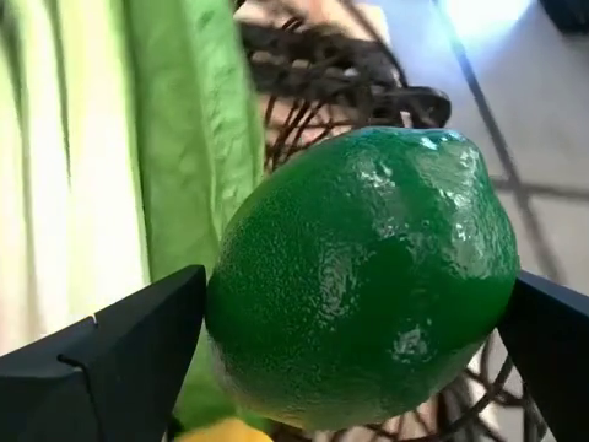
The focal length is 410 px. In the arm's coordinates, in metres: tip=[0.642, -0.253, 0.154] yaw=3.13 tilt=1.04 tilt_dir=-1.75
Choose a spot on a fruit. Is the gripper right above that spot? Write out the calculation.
Fruit: at (363, 278)
Where the gripper would land: (361, 292)
Gap right in the picture ~ -0.011 m
Gap up in the picture ~ -0.013 m, ignoring height (the point only appears above the landing spot because of the viewpoint)
Picture right, in the arm's axes = (cos(yaw), sin(yaw)) = (cos(3.13), sin(3.13)) = (-1.000, 0.012)
Picture up, in the arm's axes = (-sin(yaw), cos(yaw)) = (-0.012, -1.000)
Move = gap right * picture right + gap up * picture up = -0.011 * (-1.000, 0.012) + (-0.013) * (-0.012, -1.000) = (0.011, 0.013) m
Target = tip + move = (0.642, -0.253) + (0.011, 0.013) = (0.653, -0.240) m
Distance to move = sqrt(0.011**2 + 0.013**2) = 0.017 m
Lined up (within 0.02 m)? 0.017 < 0.02, so yes
